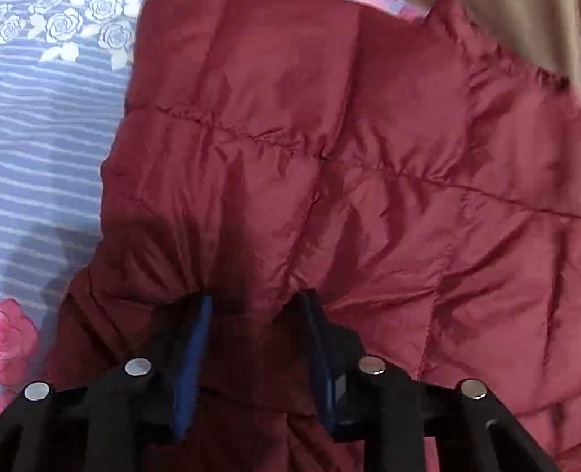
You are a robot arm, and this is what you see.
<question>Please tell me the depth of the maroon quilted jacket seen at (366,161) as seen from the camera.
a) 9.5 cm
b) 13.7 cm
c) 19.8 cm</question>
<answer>b)</answer>
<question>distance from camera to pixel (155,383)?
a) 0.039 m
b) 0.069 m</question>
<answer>b)</answer>
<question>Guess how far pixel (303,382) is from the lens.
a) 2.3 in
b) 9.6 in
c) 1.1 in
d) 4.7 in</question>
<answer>d)</answer>
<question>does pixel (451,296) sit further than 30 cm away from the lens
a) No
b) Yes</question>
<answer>a)</answer>
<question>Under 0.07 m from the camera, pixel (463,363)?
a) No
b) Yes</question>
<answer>a)</answer>
